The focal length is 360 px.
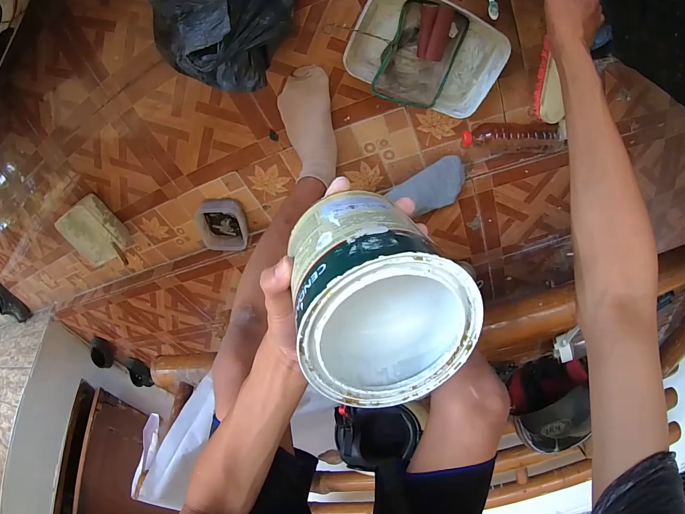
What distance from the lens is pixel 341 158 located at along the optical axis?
754mm

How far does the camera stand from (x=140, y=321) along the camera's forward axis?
1.21 m

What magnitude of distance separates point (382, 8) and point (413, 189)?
1.206ft

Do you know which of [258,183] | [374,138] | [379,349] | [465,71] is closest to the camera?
[379,349]

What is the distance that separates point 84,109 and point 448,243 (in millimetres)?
949

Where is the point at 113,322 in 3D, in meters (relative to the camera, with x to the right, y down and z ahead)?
(-0.923, 0.282, 1.235)

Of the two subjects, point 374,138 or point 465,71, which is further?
point 374,138

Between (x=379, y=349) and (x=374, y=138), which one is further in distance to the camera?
(x=374, y=138)

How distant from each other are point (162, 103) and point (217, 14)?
1.183 feet

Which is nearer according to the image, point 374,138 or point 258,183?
point 374,138

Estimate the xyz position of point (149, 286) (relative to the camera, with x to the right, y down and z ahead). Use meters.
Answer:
(-0.623, 0.105, 1.049)

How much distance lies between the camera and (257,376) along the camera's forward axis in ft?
1.09

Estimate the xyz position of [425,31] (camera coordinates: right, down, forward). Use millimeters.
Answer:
(135, -374, 509)

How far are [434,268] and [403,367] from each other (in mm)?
99

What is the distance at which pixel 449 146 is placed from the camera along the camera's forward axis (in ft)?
2.38

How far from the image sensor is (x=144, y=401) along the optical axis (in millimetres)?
1545

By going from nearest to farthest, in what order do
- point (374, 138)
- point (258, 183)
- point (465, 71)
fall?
point (465, 71) → point (374, 138) → point (258, 183)

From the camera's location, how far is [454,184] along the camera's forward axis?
73.5cm

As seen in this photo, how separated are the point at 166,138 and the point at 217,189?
0.573 ft

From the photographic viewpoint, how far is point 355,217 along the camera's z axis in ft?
0.77

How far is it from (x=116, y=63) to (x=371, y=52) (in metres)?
0.52

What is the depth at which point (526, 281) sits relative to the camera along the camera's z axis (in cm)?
103.8

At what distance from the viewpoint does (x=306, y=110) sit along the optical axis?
0.62 meters
